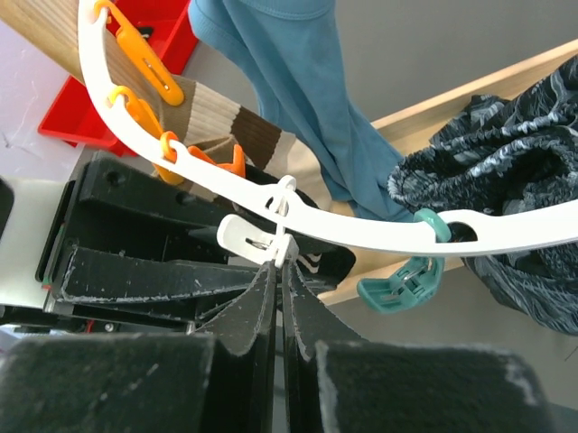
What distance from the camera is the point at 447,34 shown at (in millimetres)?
613

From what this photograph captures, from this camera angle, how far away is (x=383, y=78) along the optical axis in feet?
2.062

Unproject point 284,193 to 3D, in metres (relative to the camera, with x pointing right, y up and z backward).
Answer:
(-0.001, 0.010, -0.134)

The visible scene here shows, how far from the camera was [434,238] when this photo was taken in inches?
4.40

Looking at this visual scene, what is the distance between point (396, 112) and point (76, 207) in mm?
548

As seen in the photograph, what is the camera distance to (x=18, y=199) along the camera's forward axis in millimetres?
155

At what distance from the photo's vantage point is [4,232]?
150 mm

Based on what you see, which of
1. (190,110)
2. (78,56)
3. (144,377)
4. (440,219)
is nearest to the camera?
(144,377)

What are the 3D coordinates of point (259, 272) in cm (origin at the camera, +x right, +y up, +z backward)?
(-1.0, -1.9, -12.5)

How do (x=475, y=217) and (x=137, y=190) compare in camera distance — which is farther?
(x=137, y=190)

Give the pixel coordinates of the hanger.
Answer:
(361, 236)

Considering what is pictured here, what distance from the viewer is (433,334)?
46.1 cm

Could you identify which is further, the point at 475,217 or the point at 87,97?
the point at 87,97

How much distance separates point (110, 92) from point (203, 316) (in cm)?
12.8

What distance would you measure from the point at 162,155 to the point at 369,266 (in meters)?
0.402

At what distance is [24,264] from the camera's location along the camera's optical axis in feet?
0.501

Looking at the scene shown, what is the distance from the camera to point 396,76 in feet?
2.036

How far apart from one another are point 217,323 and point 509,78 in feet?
1.896
